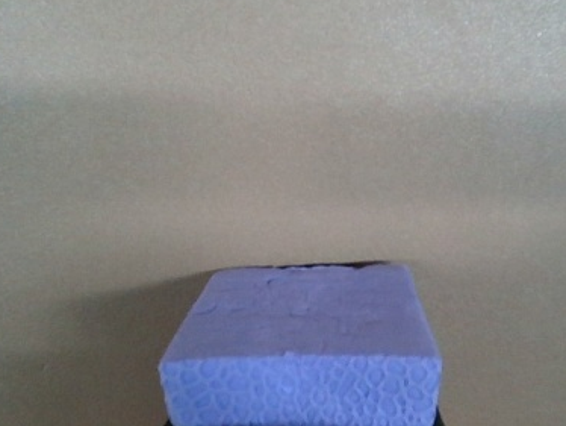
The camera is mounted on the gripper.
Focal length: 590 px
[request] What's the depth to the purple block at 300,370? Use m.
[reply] 0.122 m
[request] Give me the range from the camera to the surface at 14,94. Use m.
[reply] 0.166 m
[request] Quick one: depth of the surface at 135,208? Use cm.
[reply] 17.4 cm
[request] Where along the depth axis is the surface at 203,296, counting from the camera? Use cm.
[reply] 15.8 cm
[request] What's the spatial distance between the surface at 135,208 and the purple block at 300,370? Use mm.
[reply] 77 mm
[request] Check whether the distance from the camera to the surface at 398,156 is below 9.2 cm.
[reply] no
